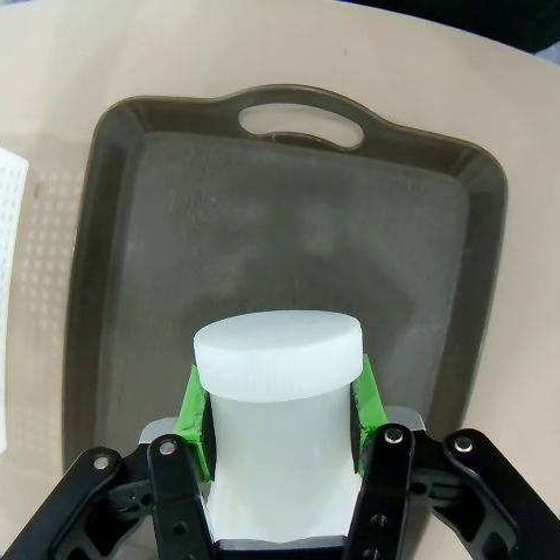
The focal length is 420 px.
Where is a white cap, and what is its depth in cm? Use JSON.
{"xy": [271, 356], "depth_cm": 11.6}
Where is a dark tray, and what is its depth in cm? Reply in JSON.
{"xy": [211, 221], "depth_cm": 29.1}
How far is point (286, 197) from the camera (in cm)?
28.5
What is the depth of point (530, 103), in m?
0.266
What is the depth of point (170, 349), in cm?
30.1
